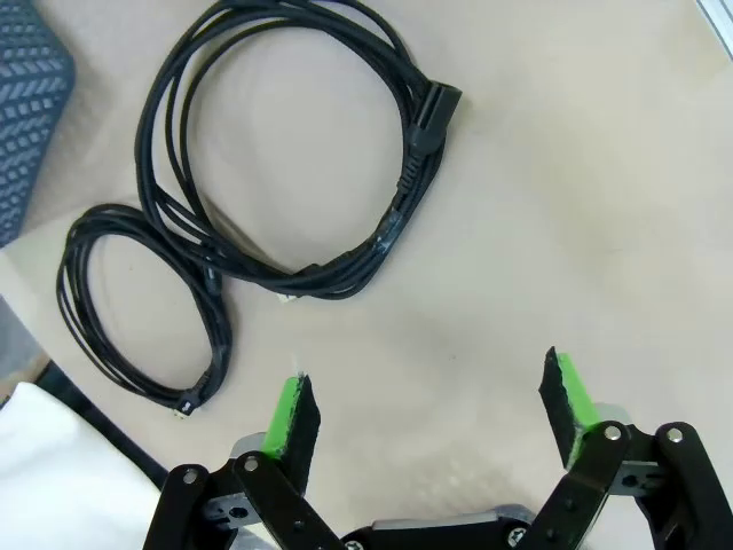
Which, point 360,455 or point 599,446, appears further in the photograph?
point 360,455

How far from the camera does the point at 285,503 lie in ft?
0.28

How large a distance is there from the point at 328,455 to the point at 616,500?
26.8cm

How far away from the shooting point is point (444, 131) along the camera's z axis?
0.18 meters

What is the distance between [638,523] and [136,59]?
0.58 m

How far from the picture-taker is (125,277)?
0.922 feet

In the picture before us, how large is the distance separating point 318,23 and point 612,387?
0.938 feet

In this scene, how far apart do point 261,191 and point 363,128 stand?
2.77 inches

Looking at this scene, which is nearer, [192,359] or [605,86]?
[605,86]

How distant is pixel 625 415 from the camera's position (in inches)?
3.81

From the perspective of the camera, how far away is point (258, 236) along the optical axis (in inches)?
9.65

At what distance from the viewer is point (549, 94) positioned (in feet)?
0.60

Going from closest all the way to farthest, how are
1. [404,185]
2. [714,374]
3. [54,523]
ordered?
[404,185] → [714,374] → [54,523]

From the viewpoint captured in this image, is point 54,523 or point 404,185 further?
point 54,523

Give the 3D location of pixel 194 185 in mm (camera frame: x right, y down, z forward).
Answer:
(-106, -59, 234)

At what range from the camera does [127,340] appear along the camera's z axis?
1.019ft

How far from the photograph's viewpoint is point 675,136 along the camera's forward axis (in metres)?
0.17

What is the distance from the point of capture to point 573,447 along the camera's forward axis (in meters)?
0.10

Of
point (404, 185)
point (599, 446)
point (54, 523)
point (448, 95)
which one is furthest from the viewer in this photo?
point (54, 523)

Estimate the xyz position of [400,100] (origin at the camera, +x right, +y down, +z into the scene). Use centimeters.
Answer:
(1.6, -8.9, 19.1)

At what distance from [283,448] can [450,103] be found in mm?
151

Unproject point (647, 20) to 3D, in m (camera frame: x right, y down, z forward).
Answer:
(0.147, -0.138, 0.151)

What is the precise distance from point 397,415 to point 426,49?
235 mm
